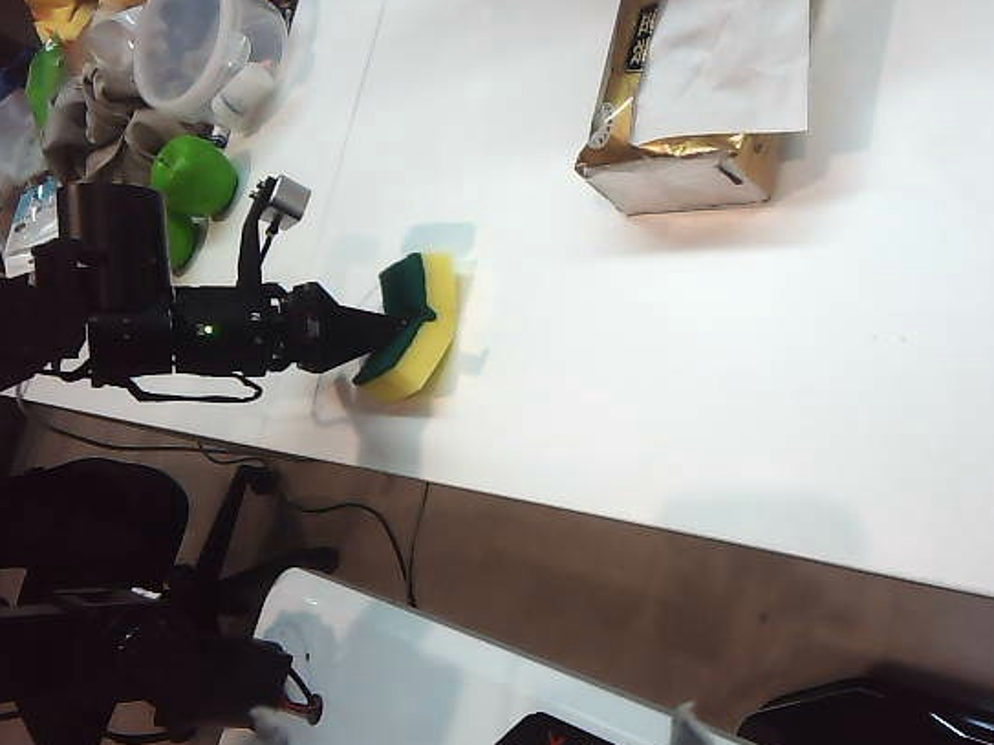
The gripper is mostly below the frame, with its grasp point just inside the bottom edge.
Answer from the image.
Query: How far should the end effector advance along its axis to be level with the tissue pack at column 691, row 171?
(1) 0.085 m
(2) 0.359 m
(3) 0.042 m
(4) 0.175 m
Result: 2
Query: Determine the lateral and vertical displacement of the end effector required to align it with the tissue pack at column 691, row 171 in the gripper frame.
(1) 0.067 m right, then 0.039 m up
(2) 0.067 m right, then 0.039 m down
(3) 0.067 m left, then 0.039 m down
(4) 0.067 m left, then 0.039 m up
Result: 2
